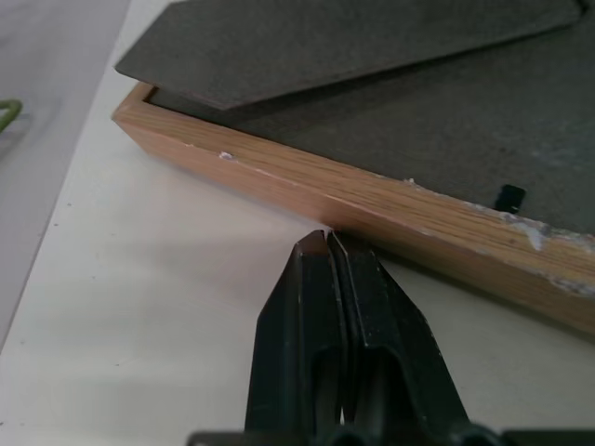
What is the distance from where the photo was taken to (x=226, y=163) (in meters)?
0.096

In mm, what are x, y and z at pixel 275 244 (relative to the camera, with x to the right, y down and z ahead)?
(-6, 6, 106)

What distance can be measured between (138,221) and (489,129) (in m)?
0.108

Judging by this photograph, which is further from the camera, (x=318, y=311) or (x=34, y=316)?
(x=34, y=316)

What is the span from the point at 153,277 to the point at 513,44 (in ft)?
0.378

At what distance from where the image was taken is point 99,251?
0.122 metres

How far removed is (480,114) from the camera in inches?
3.23

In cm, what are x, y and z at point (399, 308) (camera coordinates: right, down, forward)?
(1.8, 1.5, 6.6)

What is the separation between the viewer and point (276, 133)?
0.318 feet

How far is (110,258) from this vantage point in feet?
0.393

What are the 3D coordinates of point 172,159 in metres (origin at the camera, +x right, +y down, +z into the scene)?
(-0.041, -0.021, 0.119)

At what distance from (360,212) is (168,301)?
63 mm

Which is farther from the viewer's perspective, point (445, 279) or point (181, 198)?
point (181, 198)

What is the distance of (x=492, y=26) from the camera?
8.7 cm

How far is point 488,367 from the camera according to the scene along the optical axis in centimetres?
8.2

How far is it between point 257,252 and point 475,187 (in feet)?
0.196

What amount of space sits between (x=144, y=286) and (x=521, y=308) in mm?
102

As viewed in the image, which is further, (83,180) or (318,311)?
(83,180)

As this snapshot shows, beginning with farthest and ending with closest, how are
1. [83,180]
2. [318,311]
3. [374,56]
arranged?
[83,180] → [374,56] → [318,311]

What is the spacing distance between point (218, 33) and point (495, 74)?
0.079 meters

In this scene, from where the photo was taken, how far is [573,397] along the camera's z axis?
76 mm

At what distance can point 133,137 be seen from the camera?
0.123 m

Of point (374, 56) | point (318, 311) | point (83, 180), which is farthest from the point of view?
point (83, 180)
